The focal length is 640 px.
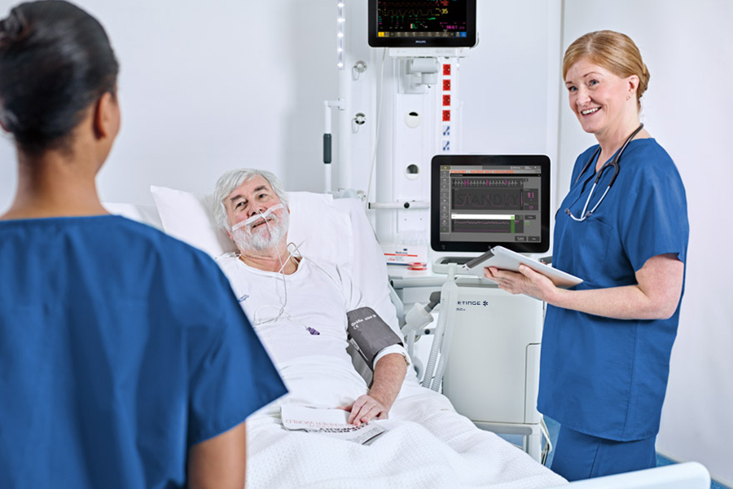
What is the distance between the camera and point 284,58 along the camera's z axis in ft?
9.11

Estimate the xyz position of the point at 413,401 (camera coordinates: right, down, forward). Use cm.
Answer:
(13, 44, 181)

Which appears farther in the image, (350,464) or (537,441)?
(537,441)

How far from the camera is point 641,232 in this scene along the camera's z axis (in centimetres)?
131

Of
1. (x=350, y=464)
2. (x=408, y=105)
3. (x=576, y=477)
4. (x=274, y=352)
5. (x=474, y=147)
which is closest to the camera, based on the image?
(x=350, y=464)

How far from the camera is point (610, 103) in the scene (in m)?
1.42

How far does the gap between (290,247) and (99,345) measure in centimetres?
165

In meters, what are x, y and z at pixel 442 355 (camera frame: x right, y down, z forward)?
(0.24, 0.35, 2.01)

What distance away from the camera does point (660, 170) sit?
1.34 metres

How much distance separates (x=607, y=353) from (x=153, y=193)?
1.59 metres

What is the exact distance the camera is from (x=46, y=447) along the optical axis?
59cm

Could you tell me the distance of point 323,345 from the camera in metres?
1.81

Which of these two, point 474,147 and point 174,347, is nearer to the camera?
point 174,347

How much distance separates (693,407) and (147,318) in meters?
2.33

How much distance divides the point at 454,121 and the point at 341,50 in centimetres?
52

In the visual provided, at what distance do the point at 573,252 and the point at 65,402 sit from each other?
1.17m

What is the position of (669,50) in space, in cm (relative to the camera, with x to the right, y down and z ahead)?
(114, -73, 243)

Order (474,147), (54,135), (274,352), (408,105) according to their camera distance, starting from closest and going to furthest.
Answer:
1. (54,135)
2. (274,352)
3. (408,105)
4. (474,147)

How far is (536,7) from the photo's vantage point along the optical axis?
2.98 meters

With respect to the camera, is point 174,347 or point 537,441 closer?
point 174,347

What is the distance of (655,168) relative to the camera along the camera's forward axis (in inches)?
52.7

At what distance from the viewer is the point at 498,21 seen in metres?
2.97

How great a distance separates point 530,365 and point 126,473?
1.63 meters
